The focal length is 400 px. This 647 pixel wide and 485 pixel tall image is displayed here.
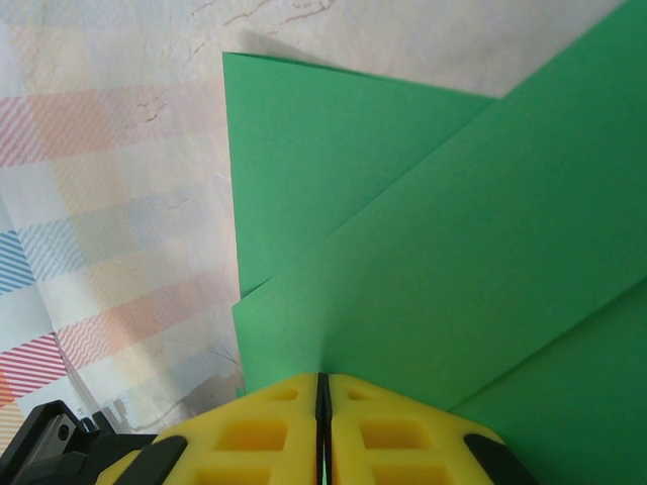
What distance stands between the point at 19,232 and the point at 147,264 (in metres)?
0.453

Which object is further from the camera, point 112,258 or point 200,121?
point 112,258

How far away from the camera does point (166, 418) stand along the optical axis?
0.765 feet

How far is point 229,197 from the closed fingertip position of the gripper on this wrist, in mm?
53

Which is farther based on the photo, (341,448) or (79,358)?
(79,358)

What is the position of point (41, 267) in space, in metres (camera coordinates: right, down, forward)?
(-0.309, 0.026, 0.439)

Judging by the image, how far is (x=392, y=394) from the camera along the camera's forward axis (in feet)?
0.251

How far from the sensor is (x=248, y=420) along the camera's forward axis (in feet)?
0.227

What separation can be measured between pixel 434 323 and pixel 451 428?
0.056 ft

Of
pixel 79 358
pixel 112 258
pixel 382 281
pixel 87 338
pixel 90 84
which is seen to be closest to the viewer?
pixel 382 281

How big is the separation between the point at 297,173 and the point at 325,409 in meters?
0.047

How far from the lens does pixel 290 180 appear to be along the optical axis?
3.05 inches

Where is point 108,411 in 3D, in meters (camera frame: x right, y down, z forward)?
(-0.229, 0.183, 0.428)

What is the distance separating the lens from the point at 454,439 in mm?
61

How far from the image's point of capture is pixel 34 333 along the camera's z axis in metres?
0.601

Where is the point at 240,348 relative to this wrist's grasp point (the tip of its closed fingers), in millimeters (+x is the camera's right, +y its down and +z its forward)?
(-25, -4, 24)

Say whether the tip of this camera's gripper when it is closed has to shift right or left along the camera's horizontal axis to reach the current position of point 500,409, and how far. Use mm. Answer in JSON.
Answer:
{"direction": "right", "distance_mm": 27}

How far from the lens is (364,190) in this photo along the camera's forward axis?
66mm

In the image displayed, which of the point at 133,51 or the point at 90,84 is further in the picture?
the point at 90,84

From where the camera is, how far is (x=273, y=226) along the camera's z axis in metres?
0.086

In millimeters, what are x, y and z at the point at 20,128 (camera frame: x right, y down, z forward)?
(-204, -79, 269)

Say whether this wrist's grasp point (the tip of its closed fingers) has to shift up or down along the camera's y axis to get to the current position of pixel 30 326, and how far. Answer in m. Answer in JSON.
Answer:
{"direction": "down", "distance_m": 0.090}

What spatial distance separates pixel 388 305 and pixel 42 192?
1.004ft

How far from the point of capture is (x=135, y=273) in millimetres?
181

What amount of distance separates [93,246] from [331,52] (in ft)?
0.686

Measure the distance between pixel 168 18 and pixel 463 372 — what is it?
3.91 inches

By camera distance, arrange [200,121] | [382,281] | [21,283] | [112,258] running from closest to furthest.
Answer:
1. [382,281]
2. [200,121]
3. [112,258]
4. [21,283]
